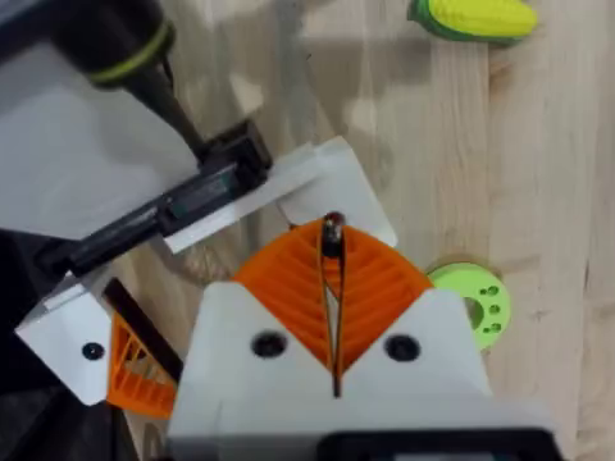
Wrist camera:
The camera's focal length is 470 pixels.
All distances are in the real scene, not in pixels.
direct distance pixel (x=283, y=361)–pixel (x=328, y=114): 27.3 centimetres.
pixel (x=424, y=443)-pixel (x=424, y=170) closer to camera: Pixel (x=424, y=443).
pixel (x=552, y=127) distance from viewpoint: 37.1 centimetres.
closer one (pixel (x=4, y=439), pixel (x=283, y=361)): Pixel (x=283, y=361).
